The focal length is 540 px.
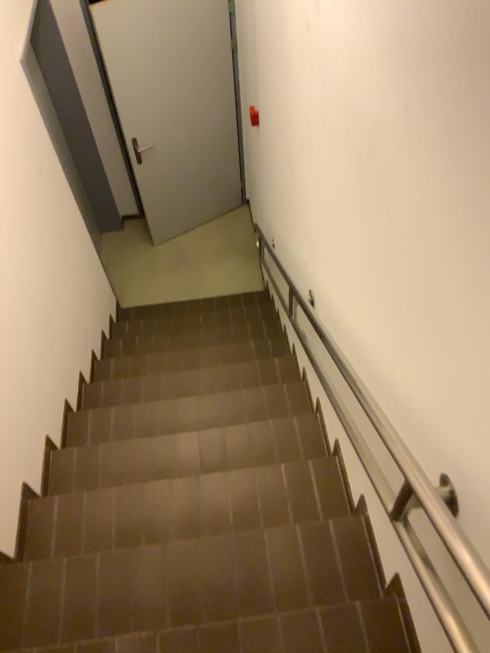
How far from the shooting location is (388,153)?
1069mm

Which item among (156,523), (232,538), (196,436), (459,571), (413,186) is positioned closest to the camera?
(413,186)

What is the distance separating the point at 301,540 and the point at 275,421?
748 millimetres

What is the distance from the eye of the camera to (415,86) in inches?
34.7

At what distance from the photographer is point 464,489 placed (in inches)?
35.0

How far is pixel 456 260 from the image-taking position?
0.82 m

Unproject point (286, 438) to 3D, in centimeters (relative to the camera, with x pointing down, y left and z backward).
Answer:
(50, -18, -227)

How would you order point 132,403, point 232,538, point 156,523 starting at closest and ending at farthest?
1. point 232,538
2. point 156,523
3. point 132,403

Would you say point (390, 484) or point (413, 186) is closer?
point (413, 186)

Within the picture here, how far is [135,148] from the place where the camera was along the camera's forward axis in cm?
396

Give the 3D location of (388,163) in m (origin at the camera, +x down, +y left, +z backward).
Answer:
(-0.31, -0.29, -1.08)

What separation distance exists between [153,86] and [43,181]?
4.61 feet

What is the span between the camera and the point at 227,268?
451 centimetres

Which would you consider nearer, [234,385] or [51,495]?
[51,495]

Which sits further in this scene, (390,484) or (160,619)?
(160,619)

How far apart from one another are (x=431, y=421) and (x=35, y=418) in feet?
5.54

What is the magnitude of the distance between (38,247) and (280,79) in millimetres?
1304

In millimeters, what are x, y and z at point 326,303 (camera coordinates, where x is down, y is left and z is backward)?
(-58, -293, -1915)

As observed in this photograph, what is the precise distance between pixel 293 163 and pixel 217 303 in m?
2.01

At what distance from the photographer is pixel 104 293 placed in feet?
12.6

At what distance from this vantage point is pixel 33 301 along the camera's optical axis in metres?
2.33

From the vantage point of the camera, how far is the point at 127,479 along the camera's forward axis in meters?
2.18

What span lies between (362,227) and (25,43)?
2.02 meters
